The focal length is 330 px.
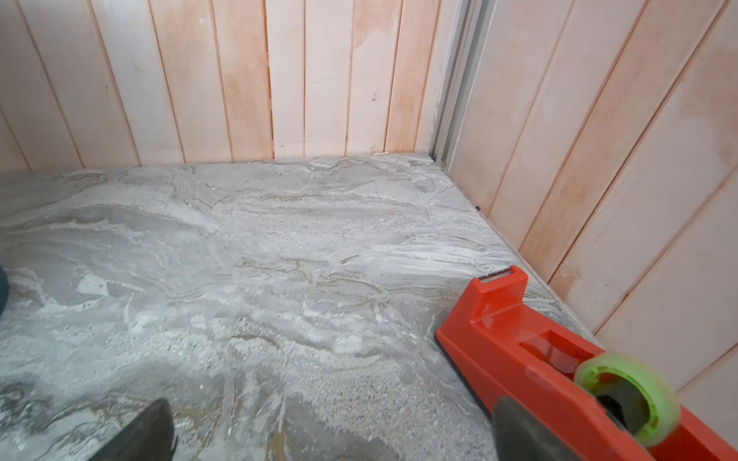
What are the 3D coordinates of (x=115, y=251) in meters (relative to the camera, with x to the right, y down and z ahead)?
(-0.255, 0.019, 0.298)

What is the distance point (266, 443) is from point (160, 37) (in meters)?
0.455

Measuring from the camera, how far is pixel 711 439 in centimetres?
17.3

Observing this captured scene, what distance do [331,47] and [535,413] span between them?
45.3cm

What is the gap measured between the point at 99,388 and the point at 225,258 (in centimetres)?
13.7

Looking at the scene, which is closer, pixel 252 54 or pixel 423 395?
pixel 423 395

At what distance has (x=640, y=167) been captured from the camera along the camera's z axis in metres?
0.312

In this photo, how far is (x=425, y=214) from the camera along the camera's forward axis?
408mm

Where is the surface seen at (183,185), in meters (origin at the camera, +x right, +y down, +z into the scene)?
(-0.241, -0.054, 0.395)

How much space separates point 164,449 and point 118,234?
32.0 cm

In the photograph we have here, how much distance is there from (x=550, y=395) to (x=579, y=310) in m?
0.236

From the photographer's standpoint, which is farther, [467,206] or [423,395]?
[467,206]

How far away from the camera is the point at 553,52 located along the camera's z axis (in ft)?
1.237

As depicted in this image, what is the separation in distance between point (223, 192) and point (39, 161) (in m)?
0.287

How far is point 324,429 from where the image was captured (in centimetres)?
20.8

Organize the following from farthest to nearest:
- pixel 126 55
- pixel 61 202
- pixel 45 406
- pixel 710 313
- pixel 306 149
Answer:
pixel 306 149 > pixel 126 55 > pixel 61 202 > pixel 710 313 > pixel 45 406

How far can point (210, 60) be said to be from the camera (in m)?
0.419

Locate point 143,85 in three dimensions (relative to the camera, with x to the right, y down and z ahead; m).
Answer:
(-0.307, -0.185, 0.409)

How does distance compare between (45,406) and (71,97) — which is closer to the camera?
(45,406)

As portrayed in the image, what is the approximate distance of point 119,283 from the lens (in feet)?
0.884

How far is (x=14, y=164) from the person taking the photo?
0.401m

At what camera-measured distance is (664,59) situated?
0.289 m

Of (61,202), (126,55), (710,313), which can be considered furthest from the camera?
(126,55)
